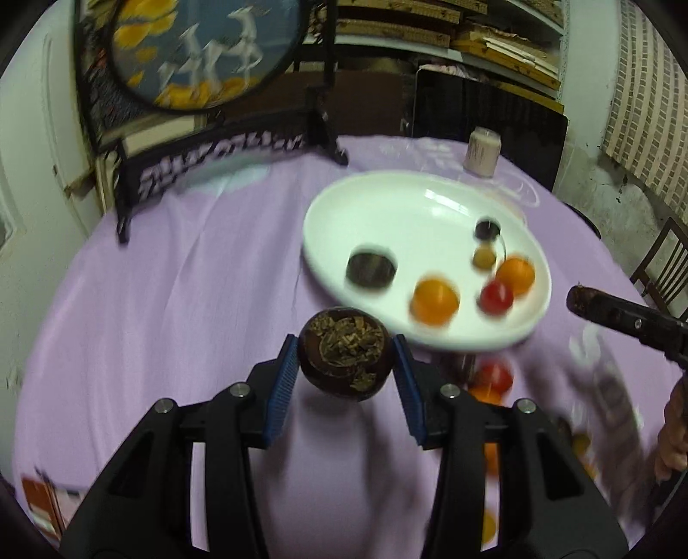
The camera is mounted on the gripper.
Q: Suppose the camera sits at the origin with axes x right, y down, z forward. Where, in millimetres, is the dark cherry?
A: (163, -50, 266)
